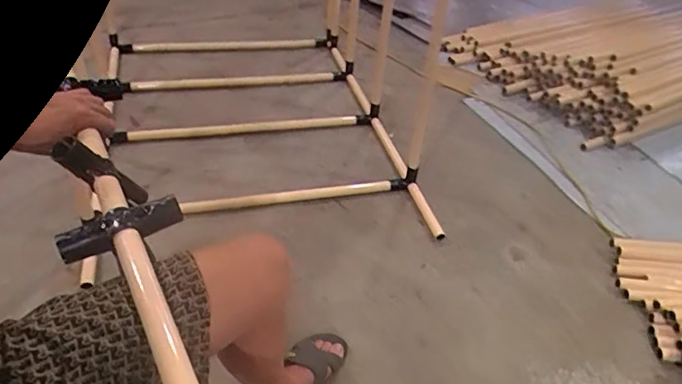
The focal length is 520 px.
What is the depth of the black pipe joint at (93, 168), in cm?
61.9
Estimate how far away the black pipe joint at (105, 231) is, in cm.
56.9
